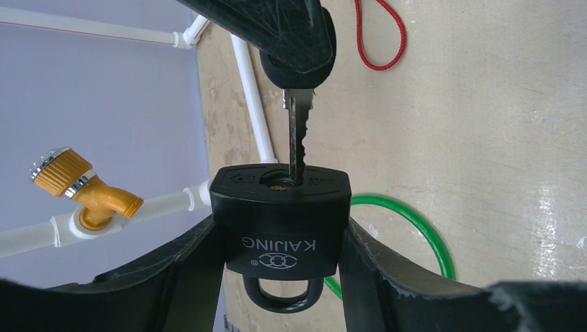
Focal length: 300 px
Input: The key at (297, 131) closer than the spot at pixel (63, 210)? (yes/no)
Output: Yes
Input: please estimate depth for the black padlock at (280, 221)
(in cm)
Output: 11.3
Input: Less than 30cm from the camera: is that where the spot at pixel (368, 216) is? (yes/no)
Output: No
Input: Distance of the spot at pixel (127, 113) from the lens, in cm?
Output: 63.1
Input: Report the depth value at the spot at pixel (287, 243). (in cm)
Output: 11.8
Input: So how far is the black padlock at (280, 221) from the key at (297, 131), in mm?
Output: 34
